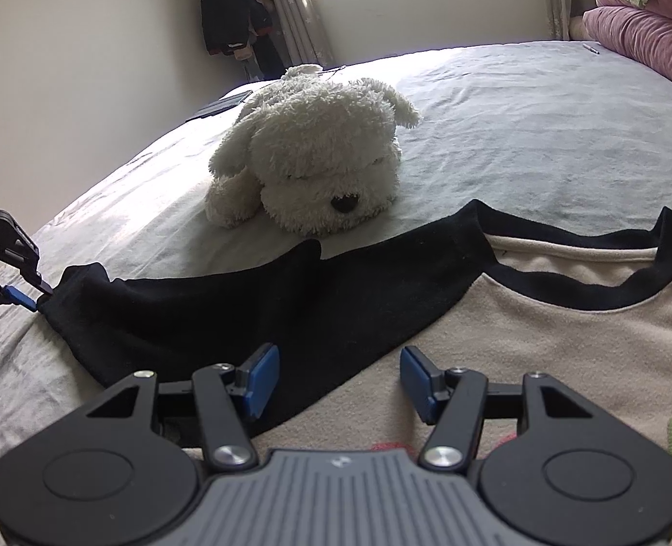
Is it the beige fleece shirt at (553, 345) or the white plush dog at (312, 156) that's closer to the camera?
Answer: the beige fleece shirt
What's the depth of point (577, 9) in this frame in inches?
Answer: 47.2 inches
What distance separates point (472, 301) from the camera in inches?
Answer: 6.9 inches
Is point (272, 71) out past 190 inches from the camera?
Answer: no
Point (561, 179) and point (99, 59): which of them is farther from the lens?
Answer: point (99, 59)
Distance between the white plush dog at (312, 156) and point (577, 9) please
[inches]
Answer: 82.5 inches
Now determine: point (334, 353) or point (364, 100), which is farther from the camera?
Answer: point (364, 100)
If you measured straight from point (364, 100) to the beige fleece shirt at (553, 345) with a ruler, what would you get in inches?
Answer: 8.1 inches
